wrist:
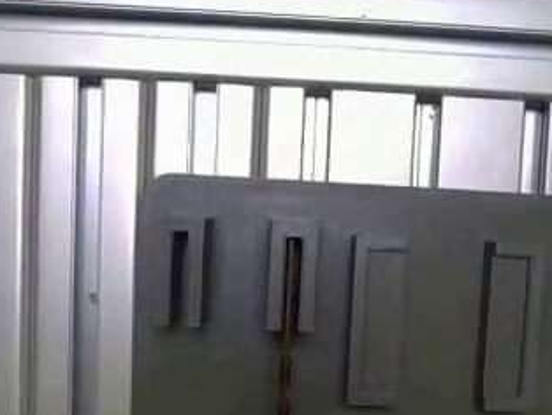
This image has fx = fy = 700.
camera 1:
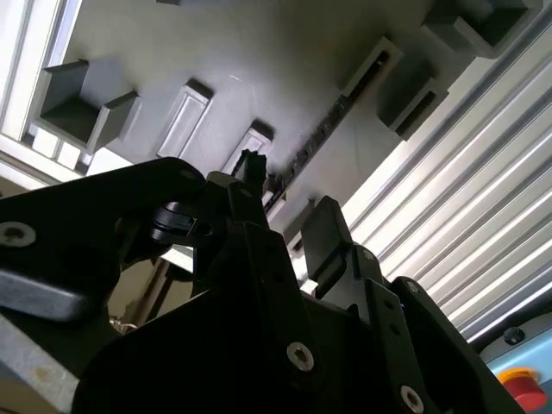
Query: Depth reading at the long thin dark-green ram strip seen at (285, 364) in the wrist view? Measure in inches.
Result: Estimated at 9.2 in.
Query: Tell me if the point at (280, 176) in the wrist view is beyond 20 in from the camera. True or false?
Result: false
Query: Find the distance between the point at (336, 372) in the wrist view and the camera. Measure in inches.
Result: 9.3 in.
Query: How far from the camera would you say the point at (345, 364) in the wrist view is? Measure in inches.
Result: About 9.3 in from the camera.
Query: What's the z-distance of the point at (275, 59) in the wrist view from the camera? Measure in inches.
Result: Somewhere near 9.9 in.
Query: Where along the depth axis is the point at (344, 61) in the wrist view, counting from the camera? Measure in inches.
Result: That's 9.9 in.
